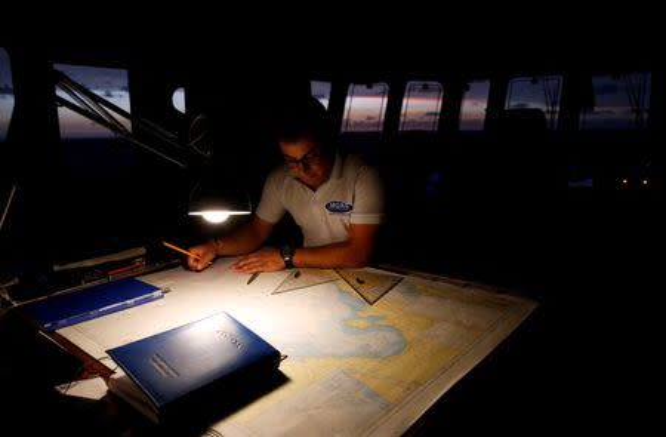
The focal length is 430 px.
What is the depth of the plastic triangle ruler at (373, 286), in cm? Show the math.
Opposite edges: (335, 270), (399, 283)
Actual span: about 30.8 cm
Span in pixels = sqrt((399 - 335)^2 + (283 - 270)^2) = 65 px
Distance from the camera = focal length * actual span / span in pixels = 430 * 30.8 / 65 = 203.8 cm
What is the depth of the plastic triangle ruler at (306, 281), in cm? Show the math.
Opposite edges: (271, 292), (340, 277)
Actual span: about 34.8 cm
Span in pixels = sqrt((340 - 271)^2 + (292 - 277)^2) = 71 px
Distance from the camera = focal length * actual span / span in pixels = 430 * 34.8 / 71 = 210.8 cm
